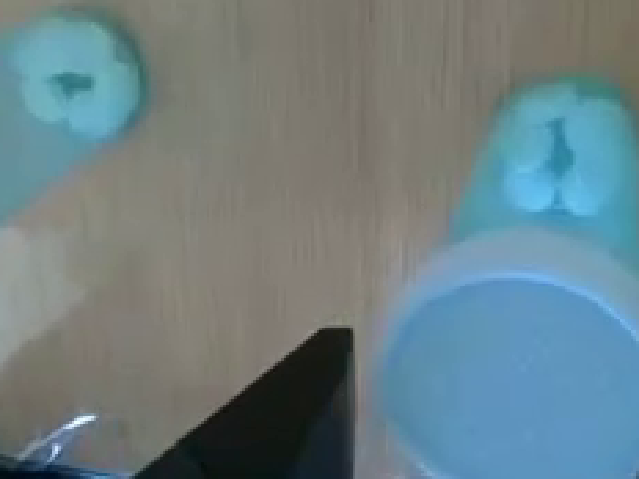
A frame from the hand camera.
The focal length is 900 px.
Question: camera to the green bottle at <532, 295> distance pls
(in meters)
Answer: Around 0.075 meters.

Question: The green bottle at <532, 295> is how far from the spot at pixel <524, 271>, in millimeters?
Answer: Around 2 millimeters.

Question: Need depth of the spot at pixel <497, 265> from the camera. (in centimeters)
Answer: Around 7.6 centimeters.

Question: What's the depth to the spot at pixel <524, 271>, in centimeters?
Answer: Around 7.5 centimeters.

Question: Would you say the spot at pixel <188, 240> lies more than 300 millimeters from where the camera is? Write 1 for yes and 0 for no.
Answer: 0

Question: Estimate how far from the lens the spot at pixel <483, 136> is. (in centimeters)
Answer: Around 13.2 centimeters.

